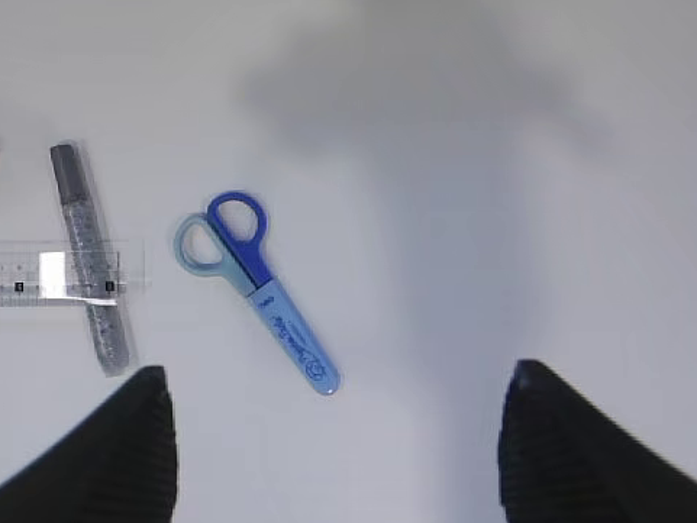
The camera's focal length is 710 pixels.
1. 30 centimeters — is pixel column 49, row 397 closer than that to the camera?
Nope
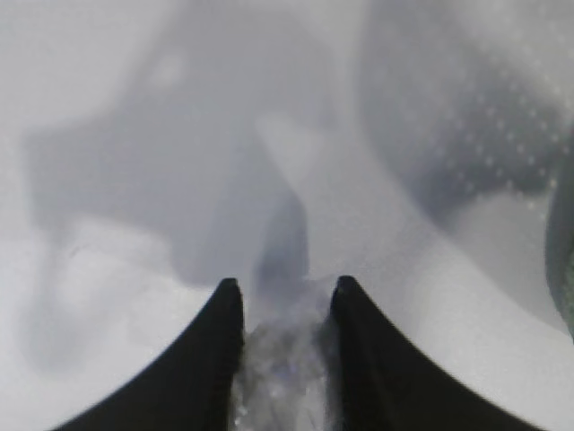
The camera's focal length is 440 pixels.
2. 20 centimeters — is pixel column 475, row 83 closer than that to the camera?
Yep
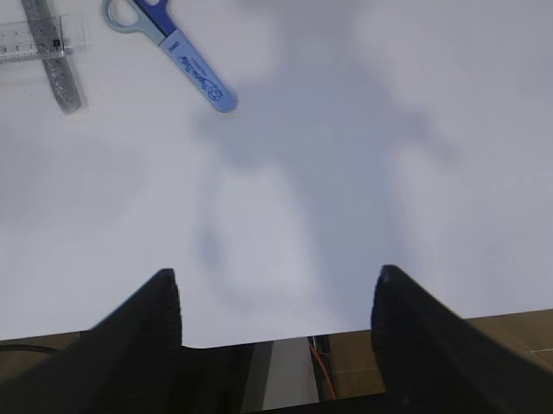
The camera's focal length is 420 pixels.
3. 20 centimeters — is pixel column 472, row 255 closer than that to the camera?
Nope
